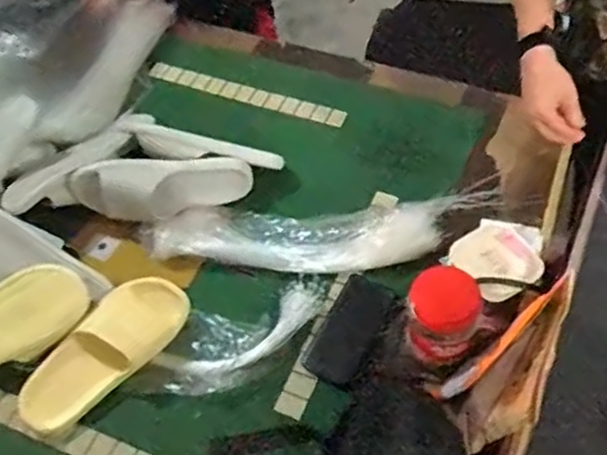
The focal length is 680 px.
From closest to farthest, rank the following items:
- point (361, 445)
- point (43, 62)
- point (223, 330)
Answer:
point (361, 445)
point (223, 330)
point (43, 62)

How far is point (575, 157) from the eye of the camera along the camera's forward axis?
1041 millimetres

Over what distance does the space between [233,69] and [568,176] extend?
0.631 m

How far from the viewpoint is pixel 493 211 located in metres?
1.027

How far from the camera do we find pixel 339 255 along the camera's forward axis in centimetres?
99.5

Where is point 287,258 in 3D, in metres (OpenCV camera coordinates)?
(-0.024, 0.047, 1.004)

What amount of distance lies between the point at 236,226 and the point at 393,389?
1.113 ft

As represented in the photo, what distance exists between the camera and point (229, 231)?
1.011 meters

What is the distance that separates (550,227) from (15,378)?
30.56 inches

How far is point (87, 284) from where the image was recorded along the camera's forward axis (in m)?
0.894

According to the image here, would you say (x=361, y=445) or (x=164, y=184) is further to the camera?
(x=164, y=184)

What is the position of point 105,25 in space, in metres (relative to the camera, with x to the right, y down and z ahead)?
(-0.322, -0.329, 1.125)

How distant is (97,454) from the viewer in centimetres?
85.1

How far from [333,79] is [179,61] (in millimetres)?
290

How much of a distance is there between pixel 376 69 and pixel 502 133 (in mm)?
314

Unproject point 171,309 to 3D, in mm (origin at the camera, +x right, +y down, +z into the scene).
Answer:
(-176, 110, 920)

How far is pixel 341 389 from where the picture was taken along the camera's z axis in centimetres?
88.9

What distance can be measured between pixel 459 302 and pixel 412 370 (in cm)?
12.0

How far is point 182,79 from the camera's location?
1.200 metres

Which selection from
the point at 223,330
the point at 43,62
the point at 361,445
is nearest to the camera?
the point at 361,445

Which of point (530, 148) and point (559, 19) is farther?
point (530, 148)

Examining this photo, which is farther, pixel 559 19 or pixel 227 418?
pixel 559 19

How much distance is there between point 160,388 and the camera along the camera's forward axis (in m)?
0.904
